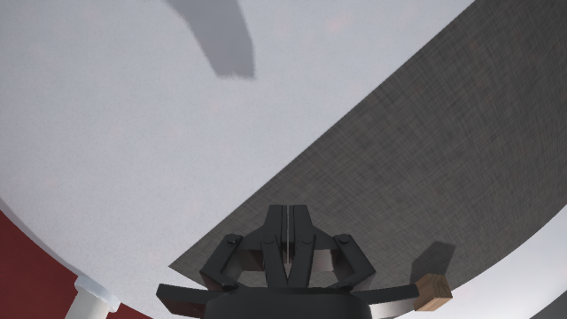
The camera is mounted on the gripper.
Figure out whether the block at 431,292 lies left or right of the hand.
Right.

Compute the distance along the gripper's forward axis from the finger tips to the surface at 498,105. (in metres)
0.027 metres.

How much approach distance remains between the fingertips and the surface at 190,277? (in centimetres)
3.8 centimetres.

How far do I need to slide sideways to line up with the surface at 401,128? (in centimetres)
Right by 6.4 centimetres.

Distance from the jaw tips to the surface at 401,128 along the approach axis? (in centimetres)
3.0 centimetres.

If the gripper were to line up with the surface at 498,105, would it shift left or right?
Right.

